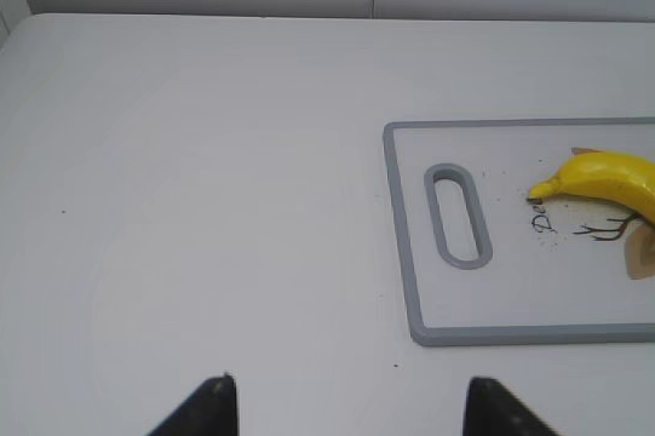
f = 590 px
Turned a quarter turn clockwise, would the banana near (x=621, y=178) sit above the grey slot handle near (x=452, y=172) in the picture?
(A) yes (B) no
B
To push the cutting board near (x=500, y=269) off the nearer of the photo's left and right edges, which side of it do I poke, right or left?
(A) right (B) left
B
Would it be a mistake to describe the banana near (x=621, y=178) as being to the left of the grey slot handle near (x=452, y=172) in this photo?
(A) yes (B) no
A
